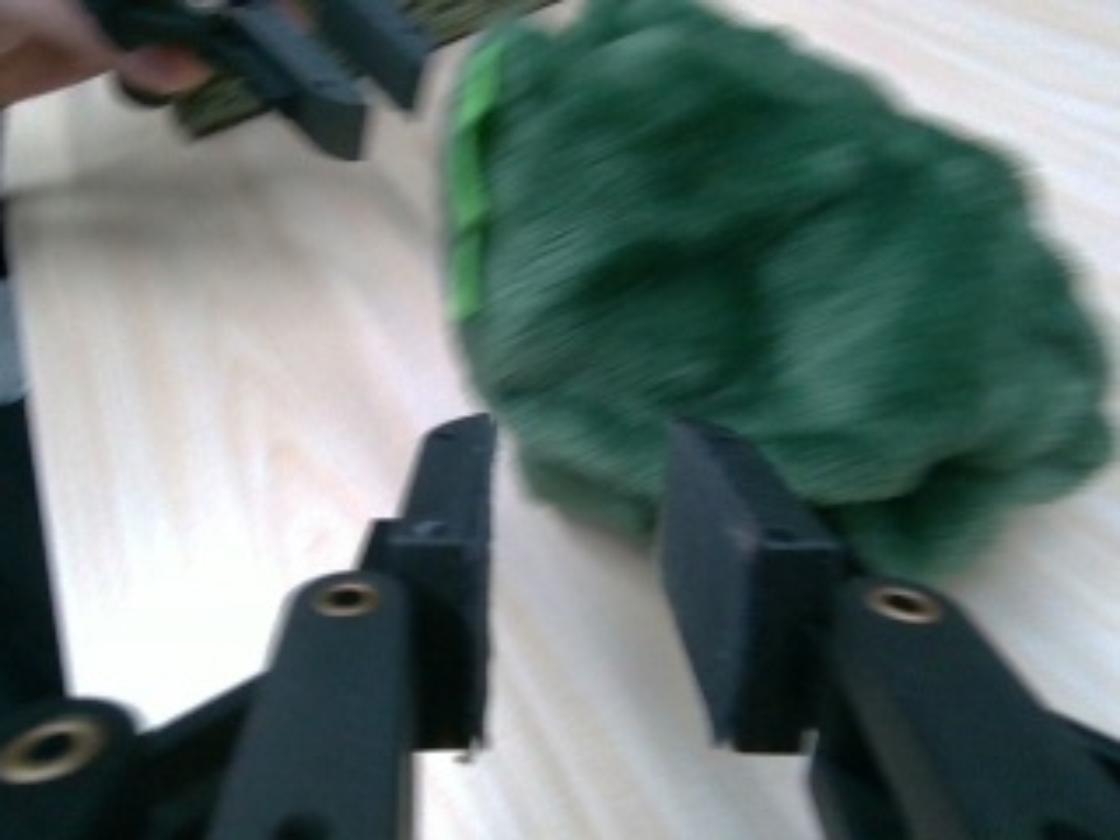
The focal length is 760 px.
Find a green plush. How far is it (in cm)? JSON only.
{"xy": [754, 257], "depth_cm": 14.3}
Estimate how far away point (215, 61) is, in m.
0.199
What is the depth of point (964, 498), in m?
0.147
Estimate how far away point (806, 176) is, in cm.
13.7
